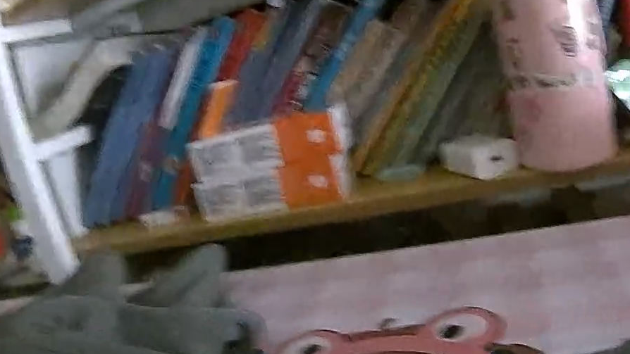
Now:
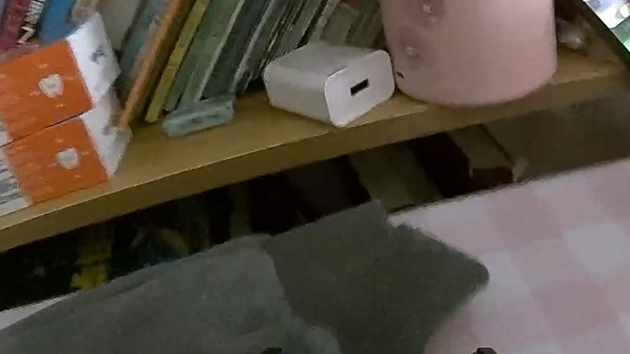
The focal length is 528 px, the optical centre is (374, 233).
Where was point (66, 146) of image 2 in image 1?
[319, 174]
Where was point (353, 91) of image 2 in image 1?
[491, 160]
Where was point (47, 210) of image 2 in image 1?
[298, 210]
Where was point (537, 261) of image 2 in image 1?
[582, 252]
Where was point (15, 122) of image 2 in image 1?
[289, 153]
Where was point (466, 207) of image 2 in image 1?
[551, 230]
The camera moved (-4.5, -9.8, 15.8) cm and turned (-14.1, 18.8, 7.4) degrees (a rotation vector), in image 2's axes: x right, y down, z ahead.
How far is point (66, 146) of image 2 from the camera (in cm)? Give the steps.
Match in image 1: (319, 174)
Lens distortion: too large to triangulate
Depth ≈ 23.5 cm
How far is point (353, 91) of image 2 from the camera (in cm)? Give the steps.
Match in image 1: (491, 160)
Lens distortion: small
Corrected for the turn = (491, 160) rotated by (14.1, -18.8, -7.4) degrees = (297, 17)
Disparity in y = 17 - 91 = -74 px
Pixels from centre = 17 - 233 = -216 px
Depth = (focal length * move down - pixels from centre * move ahead) / disparity = (528 * (-9.8) - (-216) * 15.8) / (-74) = (-5174.4 - (-3412.8)) / (-74) = -1761.6 / (-74) = 23.8 cm
